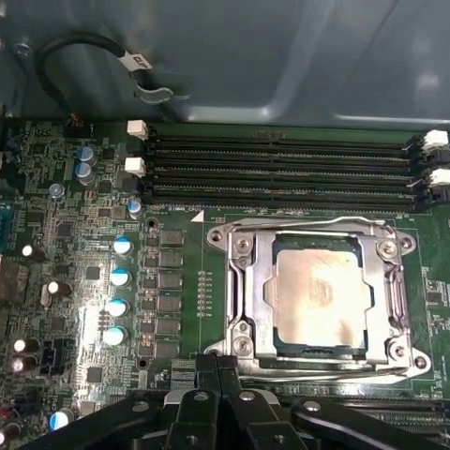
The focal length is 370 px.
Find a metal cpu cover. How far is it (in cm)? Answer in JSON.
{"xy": [307, 302], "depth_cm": 16.7}
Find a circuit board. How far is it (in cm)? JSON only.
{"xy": [449, 272], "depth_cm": 17.9}
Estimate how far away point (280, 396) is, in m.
0.16
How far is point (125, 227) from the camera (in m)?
0.18
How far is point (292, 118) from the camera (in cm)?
19.6
